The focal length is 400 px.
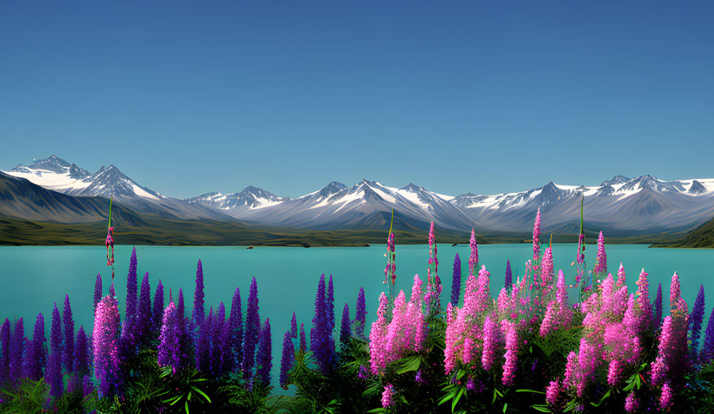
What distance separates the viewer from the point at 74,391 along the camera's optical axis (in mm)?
5264

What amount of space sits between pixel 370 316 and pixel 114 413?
11.6 m

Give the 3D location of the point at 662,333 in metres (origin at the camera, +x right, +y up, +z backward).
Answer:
(2.98, -1.24, -3.90)

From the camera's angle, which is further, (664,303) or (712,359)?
(664,303)

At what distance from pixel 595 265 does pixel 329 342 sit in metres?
4.36

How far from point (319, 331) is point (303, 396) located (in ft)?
7.13

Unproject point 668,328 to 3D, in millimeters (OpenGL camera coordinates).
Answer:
(2973, -1171, -3827)

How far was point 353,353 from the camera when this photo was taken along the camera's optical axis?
6065 millimetres

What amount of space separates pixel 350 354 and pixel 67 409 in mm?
3689

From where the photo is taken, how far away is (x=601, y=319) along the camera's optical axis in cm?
409

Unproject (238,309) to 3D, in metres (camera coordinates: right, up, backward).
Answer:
(-2.74, -2.39, -9.29)

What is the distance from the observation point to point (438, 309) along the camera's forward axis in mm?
6283

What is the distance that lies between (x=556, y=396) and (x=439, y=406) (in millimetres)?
1305

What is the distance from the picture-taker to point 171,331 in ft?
15.2

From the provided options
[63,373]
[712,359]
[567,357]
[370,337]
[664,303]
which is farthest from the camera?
[63,373]

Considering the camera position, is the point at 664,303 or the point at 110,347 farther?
the point at 664,303

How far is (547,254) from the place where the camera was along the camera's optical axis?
5339 mm

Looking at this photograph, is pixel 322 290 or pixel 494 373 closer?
pixel 494 373

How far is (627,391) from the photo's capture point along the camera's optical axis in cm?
406

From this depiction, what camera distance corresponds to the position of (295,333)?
482 inches

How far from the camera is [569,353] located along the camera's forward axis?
4027 millimetres

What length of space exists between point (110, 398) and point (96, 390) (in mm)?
383

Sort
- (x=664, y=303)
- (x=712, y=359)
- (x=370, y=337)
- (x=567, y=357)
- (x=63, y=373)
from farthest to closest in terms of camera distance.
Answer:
(x=63, y=373)
(x=664, y=303)
(x=712, y=359)
(x=370, y=337)
(x=567, y=357)
